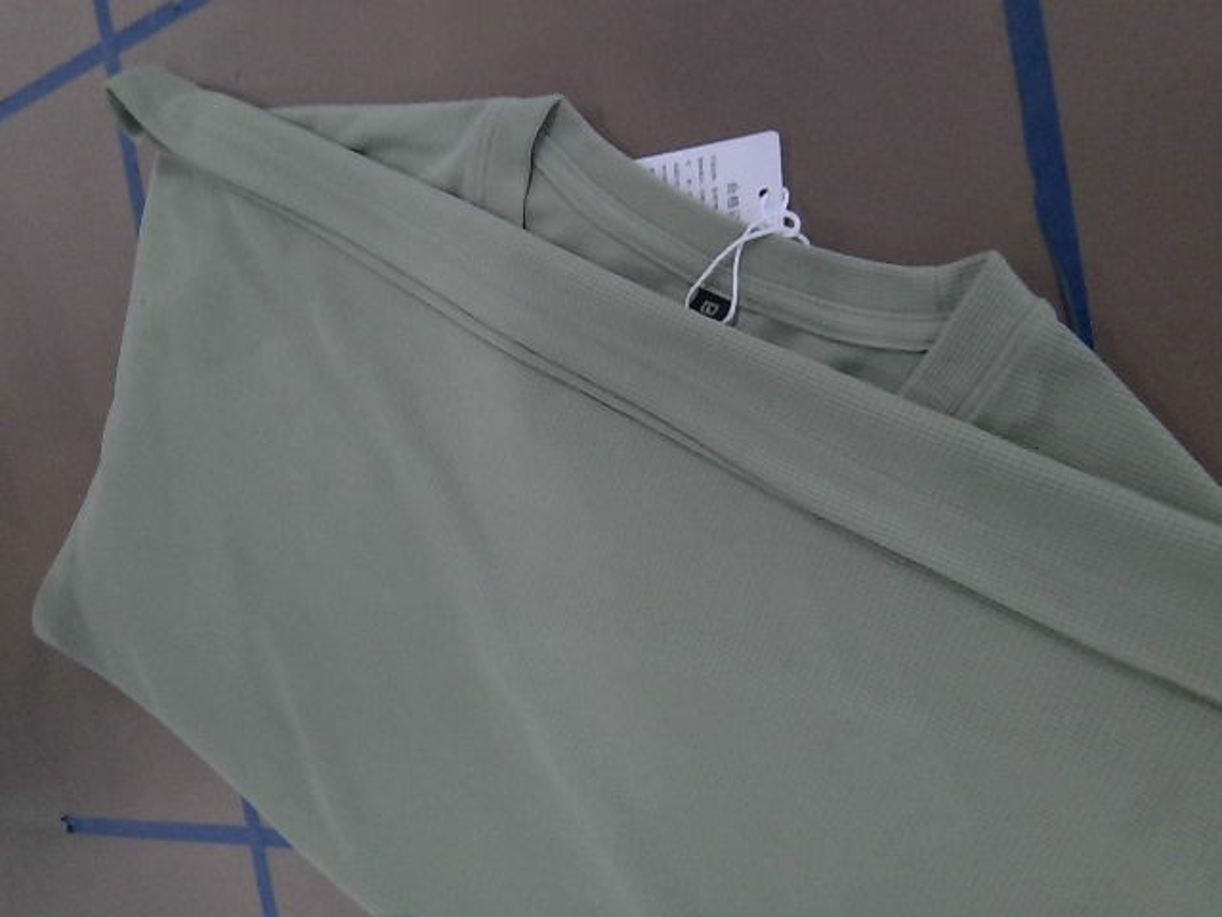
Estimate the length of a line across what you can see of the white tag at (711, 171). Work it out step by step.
Actual size: about 2.4 cm
Opposite edges: (706, 143), (720, 211)
Size in the image = sqrt((720 - 706)^2 + (211 - 143)^2) = 69 px
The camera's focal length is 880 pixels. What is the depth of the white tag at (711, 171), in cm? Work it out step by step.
Depth = focal length * actual size / size in the image = 880 * 2.4 / 69 = 30.6 cm
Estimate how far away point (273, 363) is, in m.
0.40
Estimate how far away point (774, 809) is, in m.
0.32
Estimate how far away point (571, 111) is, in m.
0.33
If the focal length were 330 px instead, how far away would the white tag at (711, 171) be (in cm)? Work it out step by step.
Depth = focal length * actual size / size in the image = 330 * 2.4 / 69 = 11.5 cm
